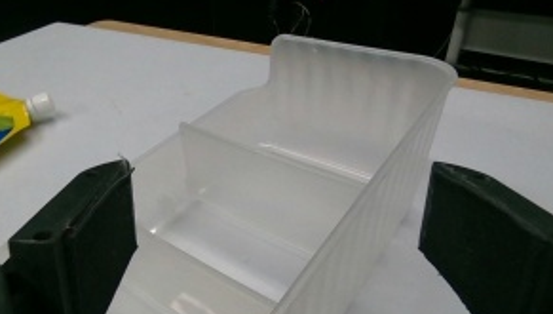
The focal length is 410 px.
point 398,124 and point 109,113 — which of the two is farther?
point 109,113

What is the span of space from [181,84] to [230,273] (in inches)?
10.35

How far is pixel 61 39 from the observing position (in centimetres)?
58.1

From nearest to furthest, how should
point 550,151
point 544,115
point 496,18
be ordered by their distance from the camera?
point 550,151 → point 544,115 → point 496,18

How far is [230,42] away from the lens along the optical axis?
1.849ft

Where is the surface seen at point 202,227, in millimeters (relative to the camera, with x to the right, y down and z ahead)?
(-48, 45, 262)

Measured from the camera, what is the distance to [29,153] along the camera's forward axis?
339 mm

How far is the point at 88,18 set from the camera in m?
1.22

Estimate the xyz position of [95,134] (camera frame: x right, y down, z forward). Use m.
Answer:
(-0.163, -0.021, 0.361)

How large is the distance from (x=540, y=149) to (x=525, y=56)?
1392mm

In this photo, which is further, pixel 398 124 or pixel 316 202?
pixel 398 124

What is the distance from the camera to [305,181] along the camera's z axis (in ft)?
0.76

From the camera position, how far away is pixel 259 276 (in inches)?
9.10

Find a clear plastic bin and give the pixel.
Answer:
(316, 219)

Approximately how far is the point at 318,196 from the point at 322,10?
1934 mm

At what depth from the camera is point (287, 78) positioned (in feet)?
0.93

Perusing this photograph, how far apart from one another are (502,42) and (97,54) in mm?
1455

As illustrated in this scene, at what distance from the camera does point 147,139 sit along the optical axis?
0.35m
